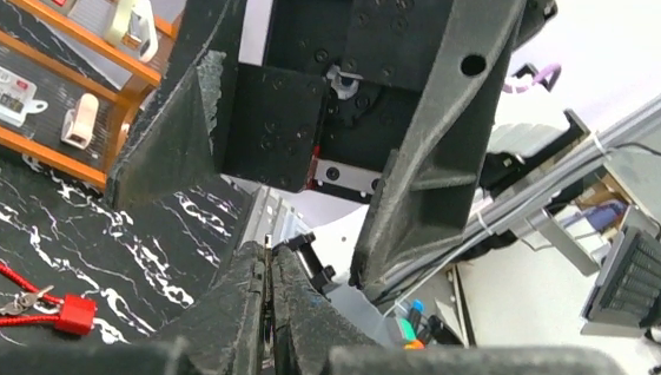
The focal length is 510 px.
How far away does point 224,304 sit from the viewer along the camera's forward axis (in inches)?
3.71

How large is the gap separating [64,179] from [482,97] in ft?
1.751

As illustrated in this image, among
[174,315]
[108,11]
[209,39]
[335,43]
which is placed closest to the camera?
[174,315]

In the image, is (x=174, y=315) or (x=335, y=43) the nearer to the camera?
(x=174, y=315)

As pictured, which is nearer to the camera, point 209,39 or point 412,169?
point 412,169

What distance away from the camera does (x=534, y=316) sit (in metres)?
3.183

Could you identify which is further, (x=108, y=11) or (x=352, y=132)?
(x=108, y=11)

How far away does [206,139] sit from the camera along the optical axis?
19.8 cm

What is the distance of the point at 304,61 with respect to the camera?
21.8 centimetres

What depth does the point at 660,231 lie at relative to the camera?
0.861m

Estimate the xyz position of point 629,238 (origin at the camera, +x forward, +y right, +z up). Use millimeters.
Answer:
(758, 417, -72)

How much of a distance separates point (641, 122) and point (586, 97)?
0.081m

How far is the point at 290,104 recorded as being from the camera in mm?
211

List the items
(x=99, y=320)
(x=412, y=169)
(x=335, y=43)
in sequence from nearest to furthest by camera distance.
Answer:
(x=412, y=169) → (x=335, y=43) → (x=99, y=320)

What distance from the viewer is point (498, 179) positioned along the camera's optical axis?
550 millimetres

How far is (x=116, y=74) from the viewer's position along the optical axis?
0.779 meters

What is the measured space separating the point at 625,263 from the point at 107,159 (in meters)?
0.721

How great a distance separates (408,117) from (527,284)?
11.212 feet

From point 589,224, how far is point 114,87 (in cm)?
326.8

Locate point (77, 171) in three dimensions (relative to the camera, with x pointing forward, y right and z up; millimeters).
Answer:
(561, -293, 18)

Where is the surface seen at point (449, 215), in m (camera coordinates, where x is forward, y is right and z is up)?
(0.191, 0.043, -0.010)

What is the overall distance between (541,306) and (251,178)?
332.7cm

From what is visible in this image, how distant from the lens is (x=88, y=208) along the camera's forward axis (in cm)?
57.3
